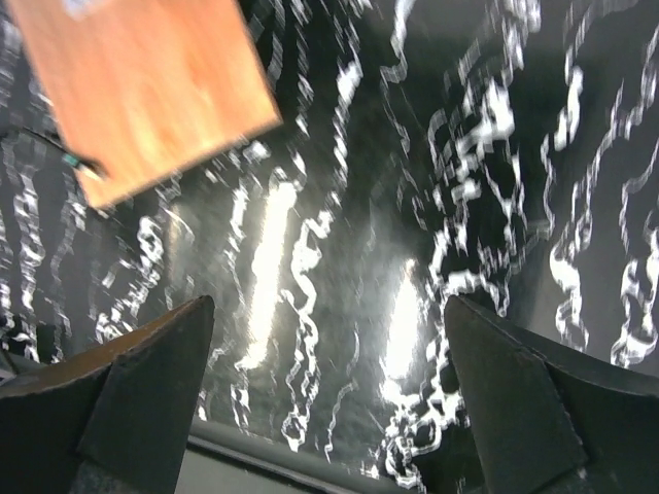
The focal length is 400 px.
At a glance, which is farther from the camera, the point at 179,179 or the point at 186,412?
the point at 179,179

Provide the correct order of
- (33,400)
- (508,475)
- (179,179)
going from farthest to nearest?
1. (179,179)
2. (508,475)
3. (33,400)

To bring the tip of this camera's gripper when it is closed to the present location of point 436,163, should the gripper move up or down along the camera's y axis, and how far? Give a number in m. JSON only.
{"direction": "up", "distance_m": 0.093}

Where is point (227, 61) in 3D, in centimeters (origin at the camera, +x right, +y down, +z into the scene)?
(-9.4, -16.8, 35.4)

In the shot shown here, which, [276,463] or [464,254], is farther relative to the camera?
[276,463]

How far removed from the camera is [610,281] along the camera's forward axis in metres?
0.316

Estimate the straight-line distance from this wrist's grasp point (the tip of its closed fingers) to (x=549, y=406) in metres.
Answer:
0.084

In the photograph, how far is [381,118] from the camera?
34.1cm

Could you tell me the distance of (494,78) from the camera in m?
0.315

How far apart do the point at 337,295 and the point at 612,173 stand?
0.243 meters

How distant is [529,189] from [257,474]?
15.24 inches

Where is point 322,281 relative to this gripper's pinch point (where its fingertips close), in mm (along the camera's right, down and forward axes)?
(-8, 9, 226)

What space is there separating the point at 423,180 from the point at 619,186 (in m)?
0.147

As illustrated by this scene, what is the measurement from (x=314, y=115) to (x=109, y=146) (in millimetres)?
209

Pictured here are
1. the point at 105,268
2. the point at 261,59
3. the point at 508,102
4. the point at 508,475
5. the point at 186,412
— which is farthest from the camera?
the point at 105,268

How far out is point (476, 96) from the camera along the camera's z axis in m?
0.320

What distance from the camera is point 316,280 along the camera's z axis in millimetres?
377

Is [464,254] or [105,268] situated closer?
[464,254]

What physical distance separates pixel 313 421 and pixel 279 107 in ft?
0.991

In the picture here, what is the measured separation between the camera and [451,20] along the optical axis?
0.317 meters

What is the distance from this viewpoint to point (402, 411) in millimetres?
375

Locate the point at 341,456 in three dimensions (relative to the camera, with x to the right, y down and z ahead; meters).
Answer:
(0.008, 0.204, 0.398)

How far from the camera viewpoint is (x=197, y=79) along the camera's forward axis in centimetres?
36.3

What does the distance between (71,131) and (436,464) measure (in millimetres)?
485

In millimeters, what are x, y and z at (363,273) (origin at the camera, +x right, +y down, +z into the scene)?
(27, 20, 365)

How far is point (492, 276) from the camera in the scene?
1.107ft

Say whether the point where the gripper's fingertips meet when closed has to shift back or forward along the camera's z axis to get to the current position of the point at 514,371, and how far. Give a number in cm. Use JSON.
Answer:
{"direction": "back", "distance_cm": 5.6}
